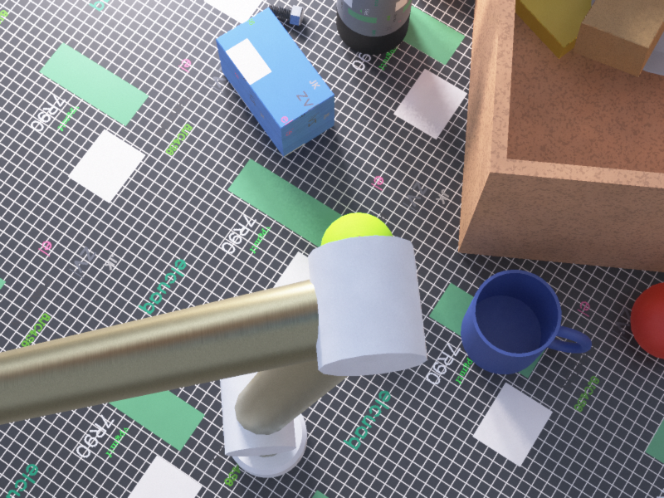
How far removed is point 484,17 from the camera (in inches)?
40.67

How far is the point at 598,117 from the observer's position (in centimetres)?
111.3

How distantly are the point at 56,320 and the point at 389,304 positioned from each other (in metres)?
0.591

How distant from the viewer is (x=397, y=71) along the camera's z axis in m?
1.130

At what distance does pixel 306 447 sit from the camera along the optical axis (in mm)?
1017

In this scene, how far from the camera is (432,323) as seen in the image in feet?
3.453

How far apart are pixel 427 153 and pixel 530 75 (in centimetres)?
13.7

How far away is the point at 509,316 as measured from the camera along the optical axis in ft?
3.446

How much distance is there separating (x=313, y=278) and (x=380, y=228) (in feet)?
1.513

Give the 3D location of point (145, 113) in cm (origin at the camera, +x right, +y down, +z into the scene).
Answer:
(-19.0, -13.8, 111.5)

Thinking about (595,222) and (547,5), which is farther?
(547,5)

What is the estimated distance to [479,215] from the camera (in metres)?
0.963

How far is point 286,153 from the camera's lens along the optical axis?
1.098 m

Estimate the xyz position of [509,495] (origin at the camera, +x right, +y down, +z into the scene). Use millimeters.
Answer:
(163, 227, 1005)

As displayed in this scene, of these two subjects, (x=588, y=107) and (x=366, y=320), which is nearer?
(x=366, y=320)

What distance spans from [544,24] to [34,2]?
1.743 feet

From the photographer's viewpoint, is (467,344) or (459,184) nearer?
(467,344)
